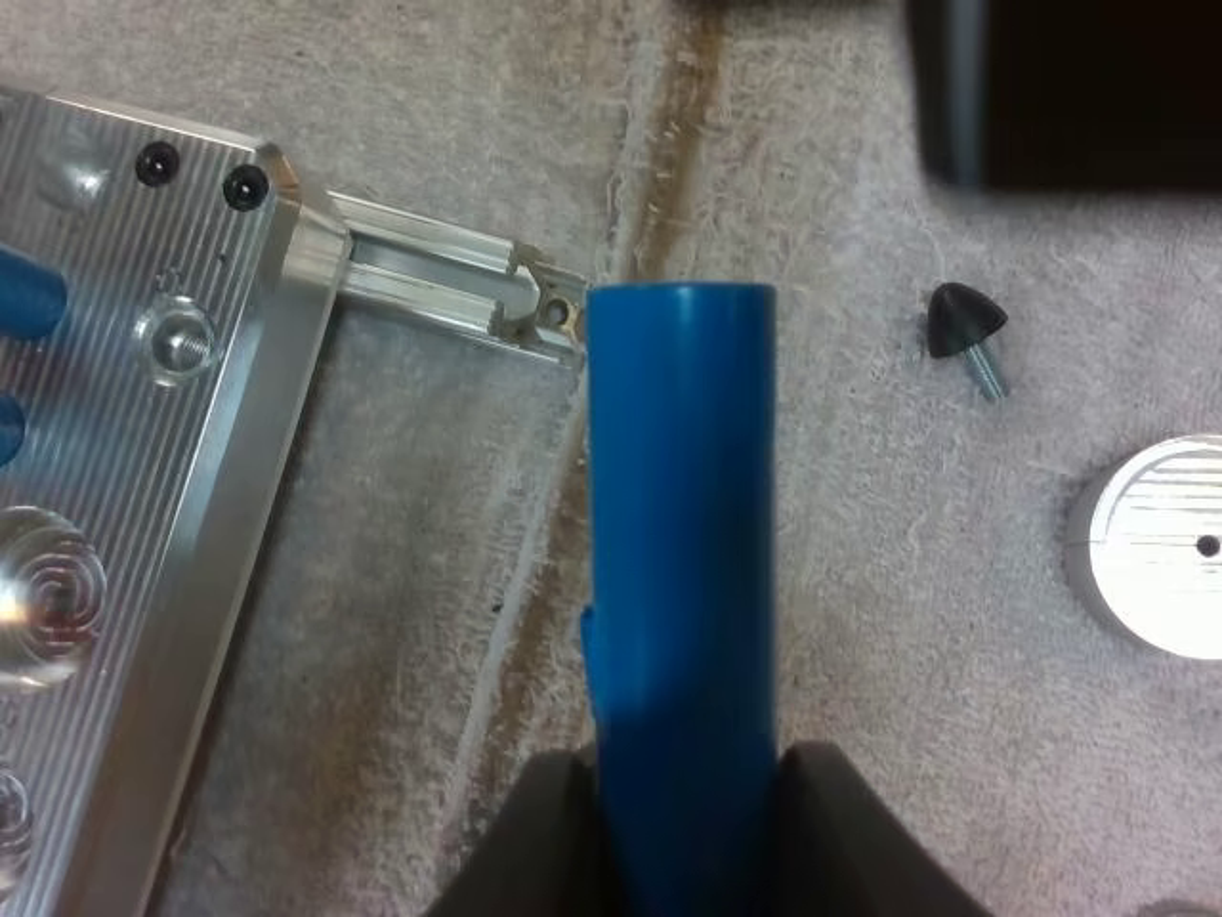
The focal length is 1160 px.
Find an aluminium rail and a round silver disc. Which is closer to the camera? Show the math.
Aluminium rail: pixel (449, 277), depth: about 29.0 cm
Round silver disc: pixel (1156, 575), depth: about 25.8 cm
Comparison: 25.8 < 29.0
Answer: round silver disc
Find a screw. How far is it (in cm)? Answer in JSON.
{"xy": [965, 331], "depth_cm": 28.0}
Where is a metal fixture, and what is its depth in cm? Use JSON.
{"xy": [134, 480], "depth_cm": 25.8}
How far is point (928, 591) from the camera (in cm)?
29.0
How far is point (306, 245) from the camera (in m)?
0.272
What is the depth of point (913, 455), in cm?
29.4
